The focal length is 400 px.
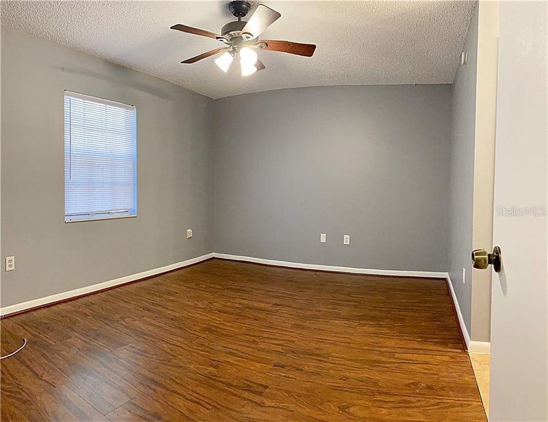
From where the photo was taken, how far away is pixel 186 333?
9.46ft

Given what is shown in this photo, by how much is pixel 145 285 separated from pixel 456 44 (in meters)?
3.78

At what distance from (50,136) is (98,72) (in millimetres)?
862

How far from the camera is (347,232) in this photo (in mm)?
4988

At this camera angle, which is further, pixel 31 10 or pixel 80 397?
pixel 31 10

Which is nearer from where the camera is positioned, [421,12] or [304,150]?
[421,12]

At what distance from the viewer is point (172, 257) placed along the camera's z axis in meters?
4.97

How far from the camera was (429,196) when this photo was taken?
4.72 meters

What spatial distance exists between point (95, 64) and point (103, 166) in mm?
990

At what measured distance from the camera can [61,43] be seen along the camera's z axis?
137 inches

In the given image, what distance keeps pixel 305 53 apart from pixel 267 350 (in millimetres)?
2103

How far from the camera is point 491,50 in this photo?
2438 mm

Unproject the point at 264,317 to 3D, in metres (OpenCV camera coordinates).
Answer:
(-0.08, 0.88, 3.27)

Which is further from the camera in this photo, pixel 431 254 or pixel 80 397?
pixel 431 254

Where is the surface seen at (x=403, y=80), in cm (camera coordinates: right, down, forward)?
(149, -151, 455)

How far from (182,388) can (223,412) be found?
1.07 feet

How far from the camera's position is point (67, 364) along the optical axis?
7.72 feet

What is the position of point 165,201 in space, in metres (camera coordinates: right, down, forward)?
(-1.32, -0.11, 4.81)

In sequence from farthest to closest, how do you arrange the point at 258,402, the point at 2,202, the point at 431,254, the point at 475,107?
the point at 431,254, the point at 2,202, the point at 475,107, the point at 258,402

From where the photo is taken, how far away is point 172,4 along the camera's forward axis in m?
2.77

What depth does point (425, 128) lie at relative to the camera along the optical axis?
4699 mm

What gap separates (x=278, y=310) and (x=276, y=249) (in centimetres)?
191

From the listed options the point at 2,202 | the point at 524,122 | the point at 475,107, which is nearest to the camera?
the point at 524,122
